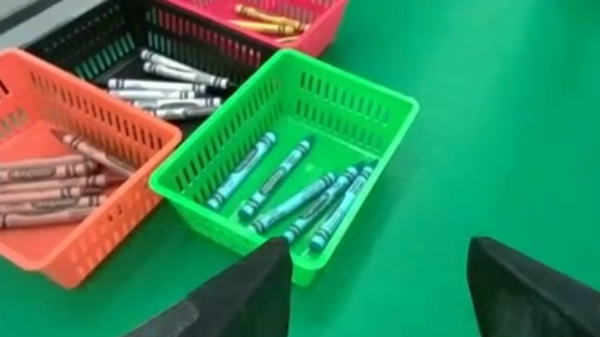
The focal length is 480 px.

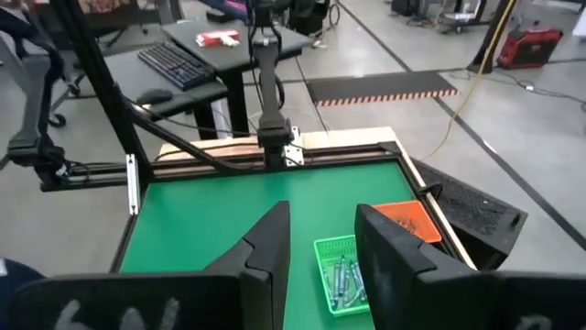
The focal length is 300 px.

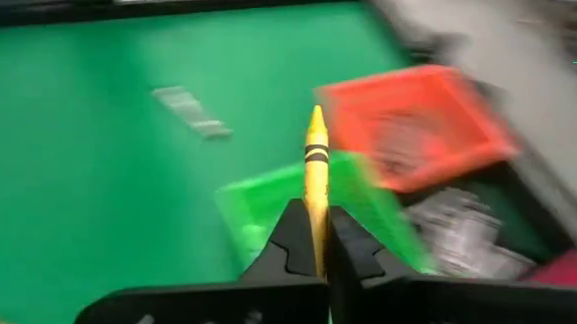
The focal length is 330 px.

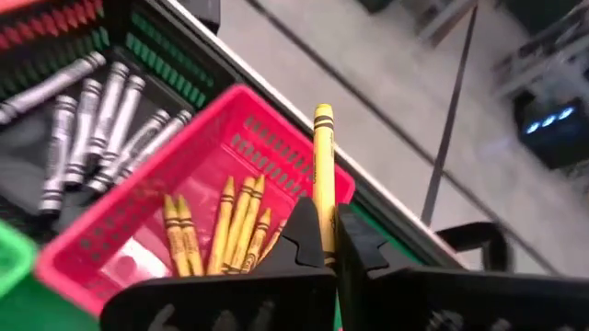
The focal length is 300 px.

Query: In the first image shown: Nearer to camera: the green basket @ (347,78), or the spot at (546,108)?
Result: the green basket @ (347,78)
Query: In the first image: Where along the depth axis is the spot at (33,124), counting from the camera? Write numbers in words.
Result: thirty-eight centimetres
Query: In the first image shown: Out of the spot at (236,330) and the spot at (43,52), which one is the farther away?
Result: the spot at (43,52)
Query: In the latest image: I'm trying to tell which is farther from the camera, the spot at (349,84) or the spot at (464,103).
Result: the spot at (464,103)
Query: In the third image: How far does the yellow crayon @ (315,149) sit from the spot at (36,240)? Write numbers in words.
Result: twenty-four centimetres
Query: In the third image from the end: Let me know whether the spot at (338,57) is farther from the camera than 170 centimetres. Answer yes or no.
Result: yes
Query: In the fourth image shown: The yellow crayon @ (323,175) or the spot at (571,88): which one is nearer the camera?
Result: the yellow crayon @ (323,175)
